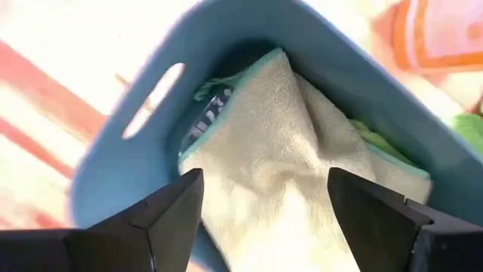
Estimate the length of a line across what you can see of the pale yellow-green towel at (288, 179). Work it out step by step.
Actual size: about 14.8 cm
Opposite edges: (224, 256), (343, 114)
Apparent size = sqrt((343 - 224)^2 + (256 - 114)^2) = 185 px
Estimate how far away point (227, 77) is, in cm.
22.3
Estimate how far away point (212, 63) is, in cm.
19.9
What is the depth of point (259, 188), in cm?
19.5
